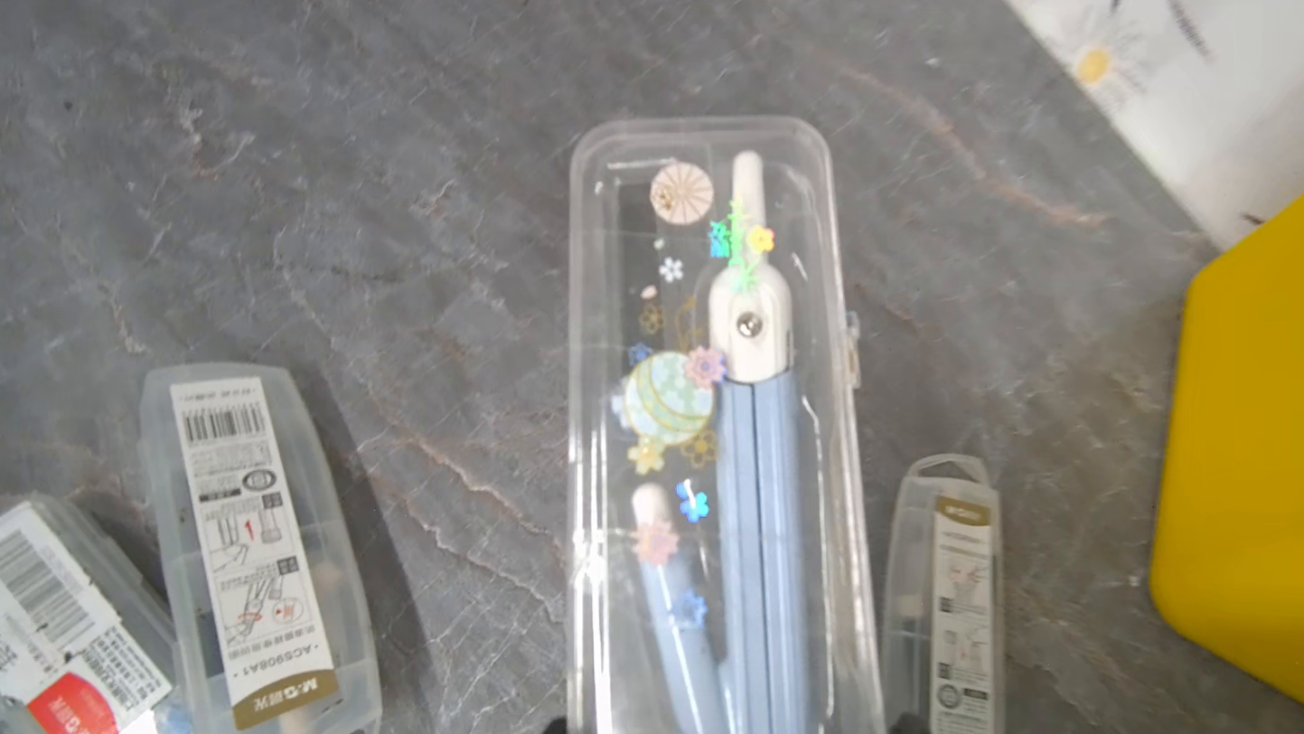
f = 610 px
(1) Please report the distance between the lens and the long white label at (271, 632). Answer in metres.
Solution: About 0.185 m
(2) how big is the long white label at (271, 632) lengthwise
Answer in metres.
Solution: About 0.112 m
